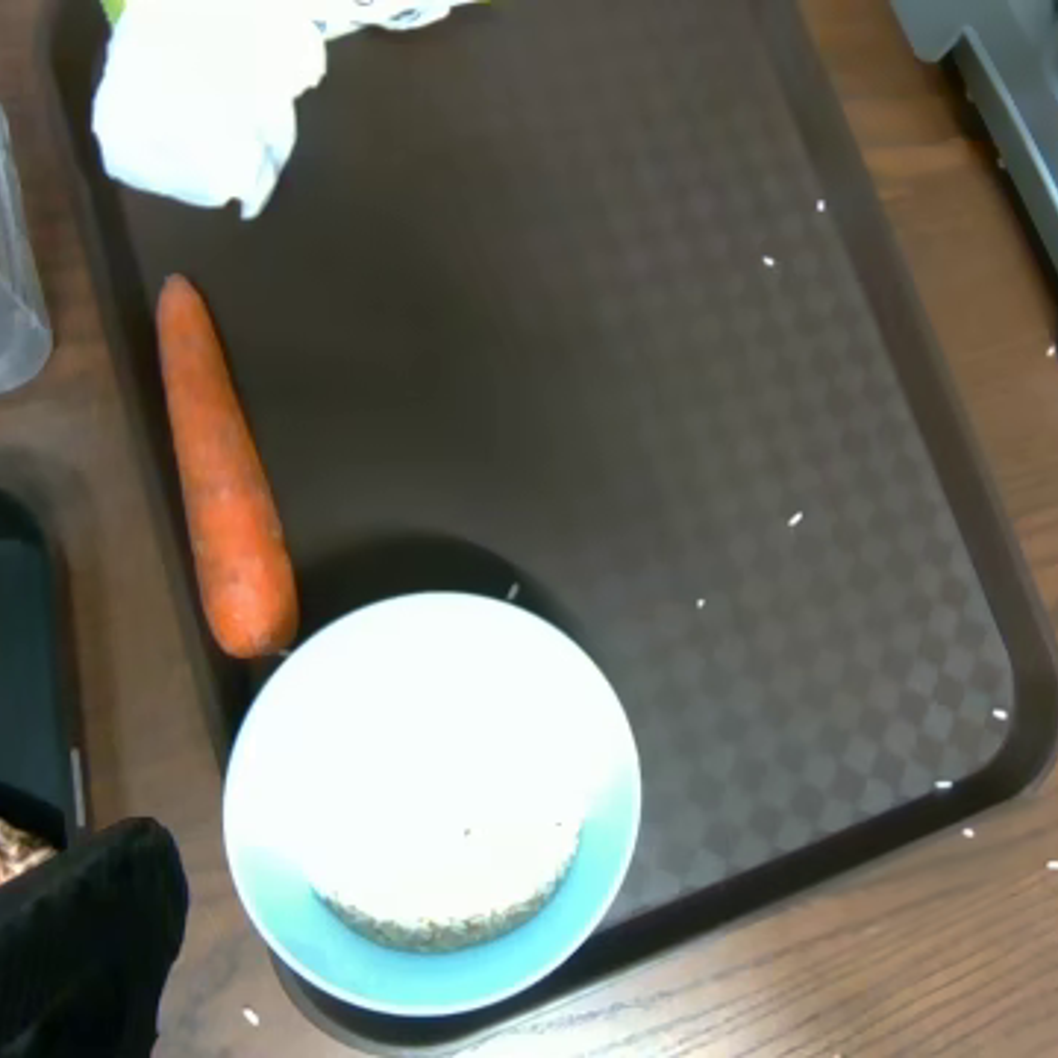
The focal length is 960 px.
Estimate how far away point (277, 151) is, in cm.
35.2
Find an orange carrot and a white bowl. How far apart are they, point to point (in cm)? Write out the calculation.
Orange carrot: at (227, 506), depth: about 30.5 cm
White bowl: at (436, 800), depth: about 30.9 cm
Offset across the image: about 11.6 cm
Depth offset = 30.9 - 30.5 = 0.4 cm
Total distance = sqrt(offset across the image^2 + depth offset^2) = sqrt(11.6^2 + 0.4^2) = 11.6 cm
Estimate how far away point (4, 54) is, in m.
0.347
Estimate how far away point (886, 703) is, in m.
0.367
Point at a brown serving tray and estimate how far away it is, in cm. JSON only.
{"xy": [692, 383], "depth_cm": 37.8}
